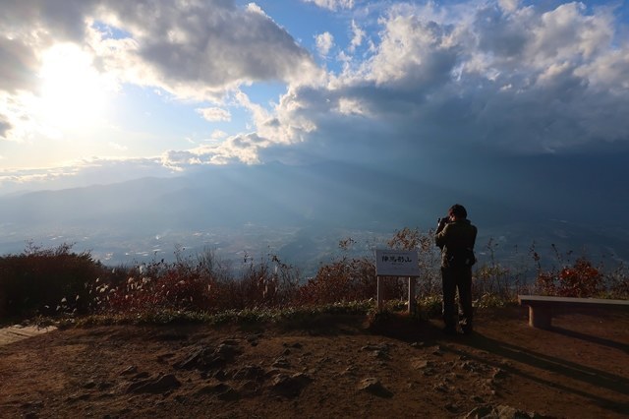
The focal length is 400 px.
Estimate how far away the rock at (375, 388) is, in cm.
435.2
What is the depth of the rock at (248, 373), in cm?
470.3
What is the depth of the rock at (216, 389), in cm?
441.4
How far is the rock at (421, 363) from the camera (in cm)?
500.0
